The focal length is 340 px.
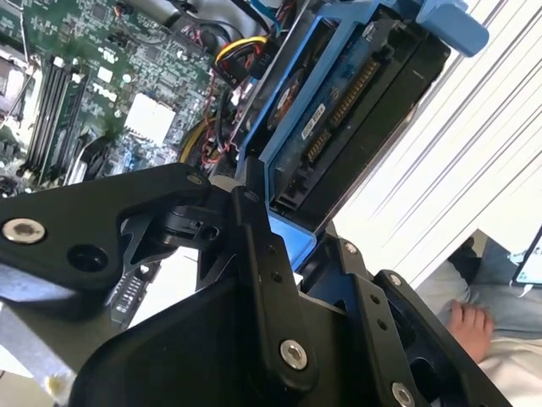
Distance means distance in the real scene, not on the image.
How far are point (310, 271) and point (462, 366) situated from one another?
5.5cm

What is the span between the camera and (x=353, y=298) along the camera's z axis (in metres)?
0.093

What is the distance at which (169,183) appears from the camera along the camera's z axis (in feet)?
0.319

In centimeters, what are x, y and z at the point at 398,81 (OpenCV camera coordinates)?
(4.1, -3.9, 10.7)

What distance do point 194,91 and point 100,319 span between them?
1.089ft

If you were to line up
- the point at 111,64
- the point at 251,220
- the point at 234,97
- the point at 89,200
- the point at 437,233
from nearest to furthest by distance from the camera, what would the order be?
1. the point at 89,200
2. the point at 251,220
3. the point at 234,97
4. the point at 111,64
5. the point at 437,233

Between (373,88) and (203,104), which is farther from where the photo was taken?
(203,104)

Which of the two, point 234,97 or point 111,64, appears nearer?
point 234,97

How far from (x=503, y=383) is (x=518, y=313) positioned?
167 mm

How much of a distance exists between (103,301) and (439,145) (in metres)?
0.429

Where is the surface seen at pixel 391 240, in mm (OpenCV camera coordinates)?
(172, 53, 475)

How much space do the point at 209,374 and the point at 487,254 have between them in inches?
38.01

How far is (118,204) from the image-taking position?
0.268 feet

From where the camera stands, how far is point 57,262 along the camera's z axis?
0.062 metres

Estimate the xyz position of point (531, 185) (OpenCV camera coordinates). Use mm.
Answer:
(421, -28, 535)

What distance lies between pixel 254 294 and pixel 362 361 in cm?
2.9

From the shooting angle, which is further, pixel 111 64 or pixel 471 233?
pixel 471 233

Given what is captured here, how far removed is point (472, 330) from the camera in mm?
700

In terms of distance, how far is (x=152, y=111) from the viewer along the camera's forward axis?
1.204 feet

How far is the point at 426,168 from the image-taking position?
0.423 m

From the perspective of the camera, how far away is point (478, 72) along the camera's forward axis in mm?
369

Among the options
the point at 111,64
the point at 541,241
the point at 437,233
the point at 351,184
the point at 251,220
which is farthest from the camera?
the point at 541,241

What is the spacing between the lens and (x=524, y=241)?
1.945 ft
